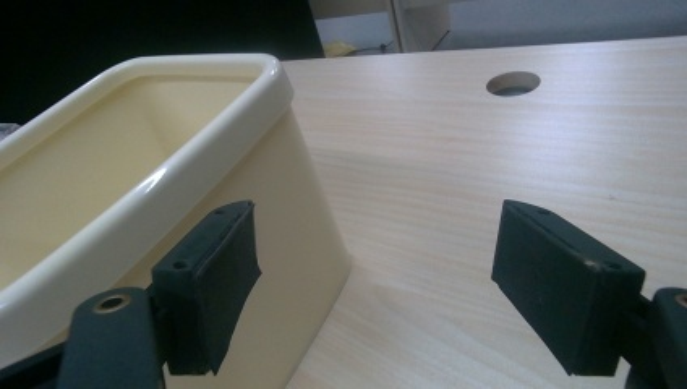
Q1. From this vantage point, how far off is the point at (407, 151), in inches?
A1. 12.8in or so.

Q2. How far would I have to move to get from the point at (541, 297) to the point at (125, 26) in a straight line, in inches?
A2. Estimated: 48.6in.

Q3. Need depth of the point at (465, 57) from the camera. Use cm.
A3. The point at (465, 57) sits about 42.6cm away.

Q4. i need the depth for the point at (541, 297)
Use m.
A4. Roughly 0.077m from the viewpoint.

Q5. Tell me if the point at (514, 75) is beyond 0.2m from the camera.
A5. yes

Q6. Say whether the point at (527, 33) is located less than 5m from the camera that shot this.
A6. yes

